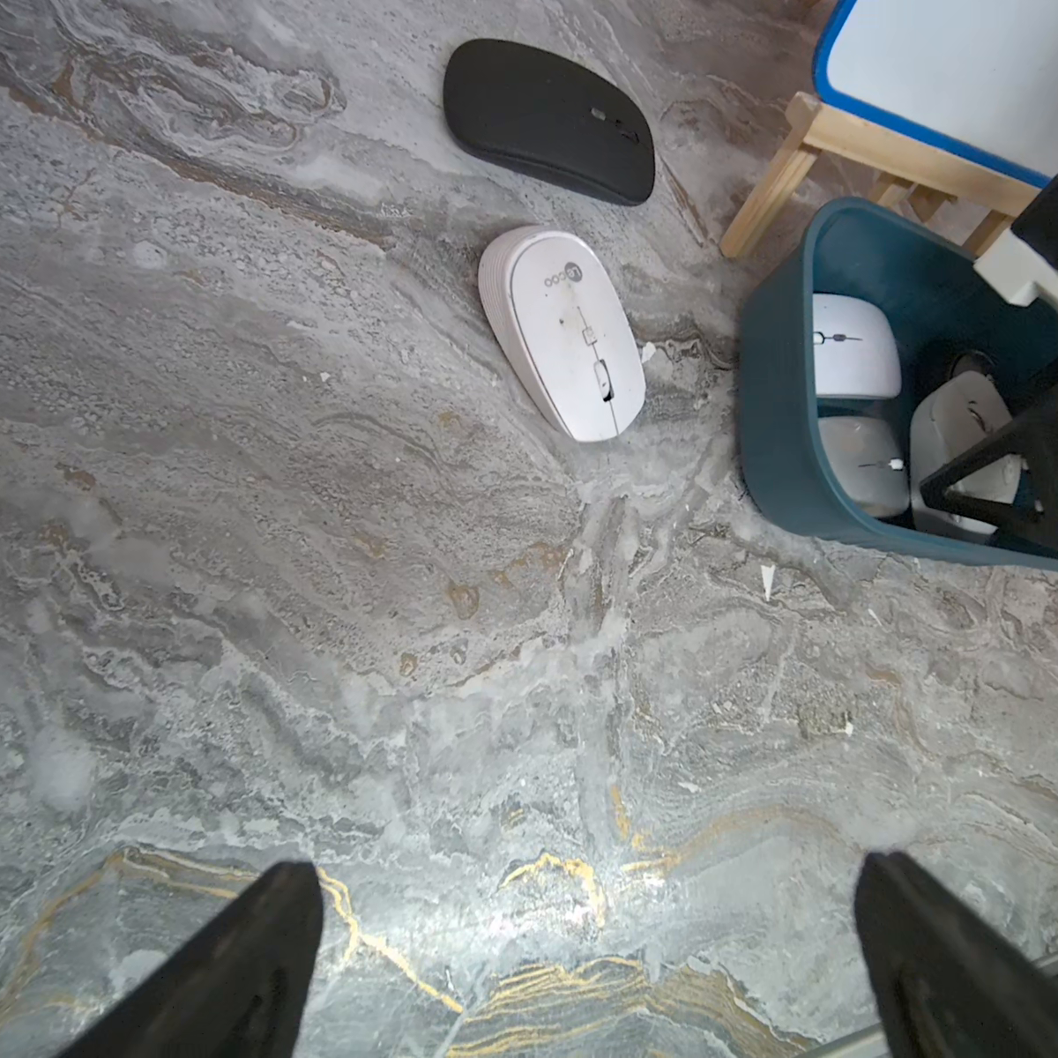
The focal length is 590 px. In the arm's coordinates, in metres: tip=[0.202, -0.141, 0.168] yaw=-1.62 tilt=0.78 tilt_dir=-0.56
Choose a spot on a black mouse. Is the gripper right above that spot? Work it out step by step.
Black mouse: at (536, 115)
Where the gripper would land: (419, 748)
Error right in the picture ≈ 0.036 m
Error up in the picture ≈ 0.267 m
Picture right, in the arm's axes = (cos(yaw), sin(yaw)) = (cos(-1.62), sin(-1.62)) = (-0.049, -0.999)
Picture up, in the arm's axes = (-sin(yaw), cos(yaw)) = (0.999, -0.049)
Move = error right * picture right + error up * picture up = 0.036 * (-0.049, -0.999) + 0.267 * (0.999, -0.049) = (0.265, -0.049) m
New position = tip + move = (0.202, -0.141) + (0.265, -0.049) = (0.467, -0.190) m
Length of the move = sqrt(0.265^2 + (-0.049)^2) = 0.269 m
Lined up (within 0.02 m)? 0.269 >= 0.02, so no
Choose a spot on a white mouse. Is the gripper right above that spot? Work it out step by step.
White mouse: at (547, 292)
Where the gripper would land: (419, 748)
Error right in the picture ≈ 0.039 m
Error up in the picture ≈ 0.177 m
Picture right, in the arm's axes = (cos(yaw), sin(yaw)) = (cos(-1.62), sin(-1.62)) = (-0.049, -0.999)
Picture up, in the arm's axes = (-sin(yaw), cos(yaw)) = (0.999, -0.049)
Move = error right * picture right + error up * picture up = 0.039 * (-0.049, -0.999) + 0.177 * (0.999, -0.049) = (0.175, -0.048) m
New position = tip + move = (0.202, -0.141) + (0.175, -0.048) = (0.377, -0.189) m
Length of the move = sqrt(0.175^2 + (-0.048)^2) = 0.181 m
Lined up (within 0.02 m)? 0.181 >= 0.02, so no
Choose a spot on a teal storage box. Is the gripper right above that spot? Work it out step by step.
Teal storage box: at (865, 255)
Where the gripper would land: (419, 748)
Error right in the picture ≈ 0.224 m
Error up in the picture ≈ 0.239 m
Picture right, in the arm's axes = (cos(yaw), sin(yaw)) = (cos(-1.62), sin(-1.62)) = (-0.049, -0.999)
Picture up, in the arm's axes = (-sin(yaw), cos(yaw)) = (0.999, -0.049)
Move = error right * picture right + error up * picture up = 0.224 * (-0.049, -0.999) + 0.239 * (0.999, -0.049) = (0.228, -0.235) m
New position = tip + move = (0.202, -0.141) + (0.228, -0.235) = (0.430, -0.376) m
Length of the move = sqrt(0.228^2 + (-0.235)^2) = 0.327 m
Lined up (within 0.02 m)? 0.327 >= 0.02, so no
